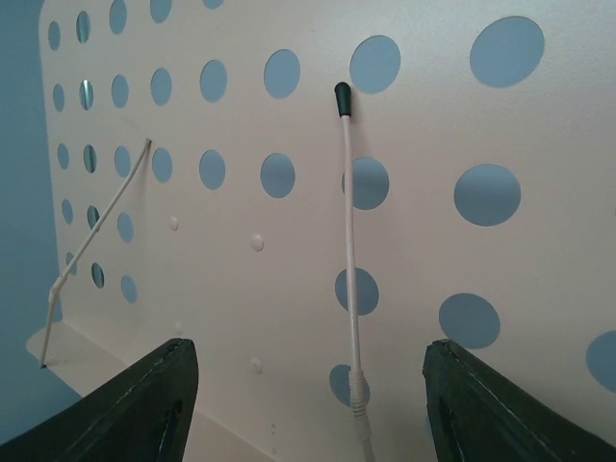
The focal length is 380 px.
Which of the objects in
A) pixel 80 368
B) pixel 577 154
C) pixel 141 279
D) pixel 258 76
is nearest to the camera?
pixel 577 154

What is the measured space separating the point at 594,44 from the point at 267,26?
119 mm

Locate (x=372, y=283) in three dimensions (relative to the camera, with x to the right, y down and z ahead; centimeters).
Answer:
(2.6, 2.2, 14.9)

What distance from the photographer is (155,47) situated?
0.675 feet

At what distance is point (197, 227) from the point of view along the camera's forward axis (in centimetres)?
20.3

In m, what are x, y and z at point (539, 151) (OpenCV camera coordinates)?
(0.069, -0.023, 0.112)

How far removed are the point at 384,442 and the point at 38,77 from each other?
13.60 inches

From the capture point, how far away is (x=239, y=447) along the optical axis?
19.9 cm

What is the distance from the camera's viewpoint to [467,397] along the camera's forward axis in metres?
0.07

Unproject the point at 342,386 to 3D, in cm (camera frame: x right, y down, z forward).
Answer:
(1.4, 6.7, 16.0)

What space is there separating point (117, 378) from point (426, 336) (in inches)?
4.19

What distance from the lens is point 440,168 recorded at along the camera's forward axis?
5.11 inches

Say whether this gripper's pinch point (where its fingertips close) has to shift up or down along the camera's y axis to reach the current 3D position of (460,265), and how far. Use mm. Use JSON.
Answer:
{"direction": "up", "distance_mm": 21}

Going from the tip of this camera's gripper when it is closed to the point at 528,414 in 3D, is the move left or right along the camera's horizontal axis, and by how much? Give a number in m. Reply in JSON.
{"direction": "right", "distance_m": 0.034}

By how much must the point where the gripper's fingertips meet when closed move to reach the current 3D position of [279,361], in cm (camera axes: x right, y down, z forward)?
(-1.4, 2.9, 8.3)

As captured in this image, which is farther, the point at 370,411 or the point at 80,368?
the point at 80,368

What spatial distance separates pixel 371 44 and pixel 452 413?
12.3 cm

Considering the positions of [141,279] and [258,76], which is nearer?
[258,76]

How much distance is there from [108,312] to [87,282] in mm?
34

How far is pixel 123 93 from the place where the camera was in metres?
0.23

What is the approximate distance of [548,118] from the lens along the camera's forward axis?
0.11 metres

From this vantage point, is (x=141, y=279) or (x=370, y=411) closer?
(x=370, y=411)

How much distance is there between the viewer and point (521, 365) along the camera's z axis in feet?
0.40

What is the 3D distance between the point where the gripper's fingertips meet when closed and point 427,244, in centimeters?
6.4

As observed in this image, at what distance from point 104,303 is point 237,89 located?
0.20 m

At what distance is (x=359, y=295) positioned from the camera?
153 millimetres

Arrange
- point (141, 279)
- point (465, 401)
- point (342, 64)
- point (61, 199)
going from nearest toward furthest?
point (465, 401) < point (342, 64) < point (141, 279) < point (61, 199)
